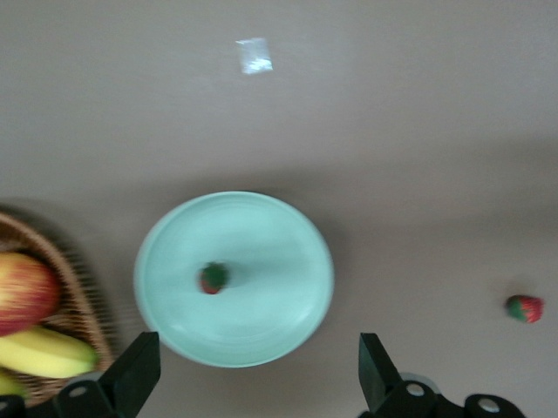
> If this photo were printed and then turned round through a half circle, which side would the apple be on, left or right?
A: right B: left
A
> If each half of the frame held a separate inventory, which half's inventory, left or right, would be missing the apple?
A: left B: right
B
